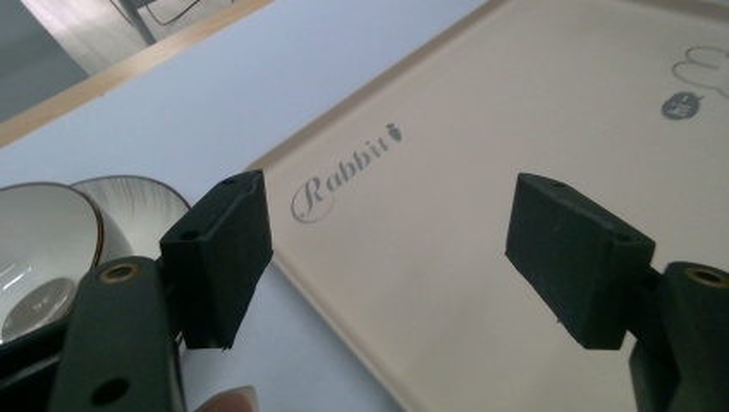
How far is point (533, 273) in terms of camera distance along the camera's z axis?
0.10 m

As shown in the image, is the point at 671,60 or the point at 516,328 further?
the point at 671,60

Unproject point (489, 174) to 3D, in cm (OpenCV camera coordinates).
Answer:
(7.9, -2.1, 23.8)

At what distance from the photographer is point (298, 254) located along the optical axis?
22.4 centimetres

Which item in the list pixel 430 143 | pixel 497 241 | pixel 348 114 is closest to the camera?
pixel 497 241

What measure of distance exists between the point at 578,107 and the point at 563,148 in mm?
44

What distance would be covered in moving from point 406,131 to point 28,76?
173.1cm

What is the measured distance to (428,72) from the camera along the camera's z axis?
0.31 m

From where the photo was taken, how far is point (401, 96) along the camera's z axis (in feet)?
0.97

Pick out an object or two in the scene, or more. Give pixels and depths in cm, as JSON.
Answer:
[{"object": "glossy white ceramic bowl", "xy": [35, 249], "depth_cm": 19.6}]

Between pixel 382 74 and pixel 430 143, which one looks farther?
pixel 382 74

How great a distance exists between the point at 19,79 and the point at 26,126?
53.58 inches

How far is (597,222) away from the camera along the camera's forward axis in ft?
0.25

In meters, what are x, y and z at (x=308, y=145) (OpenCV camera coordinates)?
(-0.042, -0.046, 0.279)

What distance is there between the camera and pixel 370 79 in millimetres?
300

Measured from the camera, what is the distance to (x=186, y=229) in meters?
0.08

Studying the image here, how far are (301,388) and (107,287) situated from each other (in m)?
0.14

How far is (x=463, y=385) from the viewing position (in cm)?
16.9
